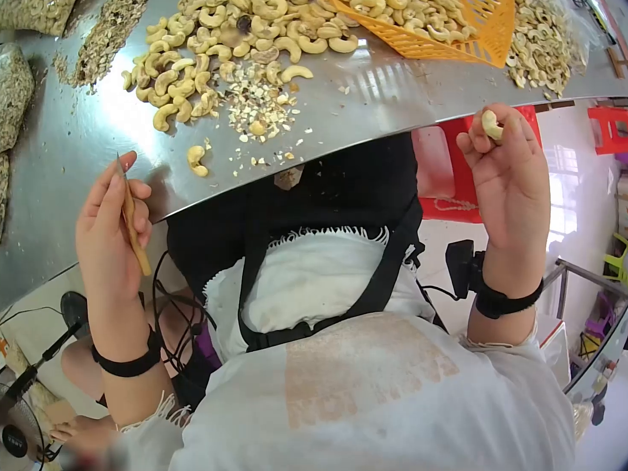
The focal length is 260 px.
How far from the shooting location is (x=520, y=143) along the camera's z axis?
11.2cm

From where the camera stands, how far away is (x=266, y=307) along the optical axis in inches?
10.42

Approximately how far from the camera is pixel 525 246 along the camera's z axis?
0.474 ft

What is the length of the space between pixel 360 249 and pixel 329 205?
9.0 centimetres

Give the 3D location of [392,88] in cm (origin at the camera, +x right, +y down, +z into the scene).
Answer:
(7.7, -13.9, 21.3)

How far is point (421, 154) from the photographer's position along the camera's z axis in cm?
82.2

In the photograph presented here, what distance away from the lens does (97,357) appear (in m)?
0.169

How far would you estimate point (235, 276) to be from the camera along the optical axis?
329mm

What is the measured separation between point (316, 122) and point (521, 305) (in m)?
0.252

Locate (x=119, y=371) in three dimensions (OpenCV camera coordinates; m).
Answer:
(-0.191, 0.138, 0.181)

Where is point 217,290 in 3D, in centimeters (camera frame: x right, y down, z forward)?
(-12.9, 7.5, 33.1)

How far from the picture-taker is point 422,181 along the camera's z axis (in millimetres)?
867

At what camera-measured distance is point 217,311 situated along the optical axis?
0.328m

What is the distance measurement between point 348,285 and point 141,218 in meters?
0.207

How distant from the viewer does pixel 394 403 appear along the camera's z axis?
0.130 metres
